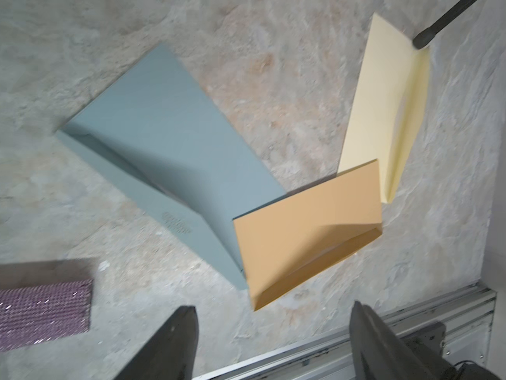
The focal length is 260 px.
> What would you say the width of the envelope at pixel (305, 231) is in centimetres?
10.5 centimeters
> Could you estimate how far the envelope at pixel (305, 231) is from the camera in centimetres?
32.0 centimeters
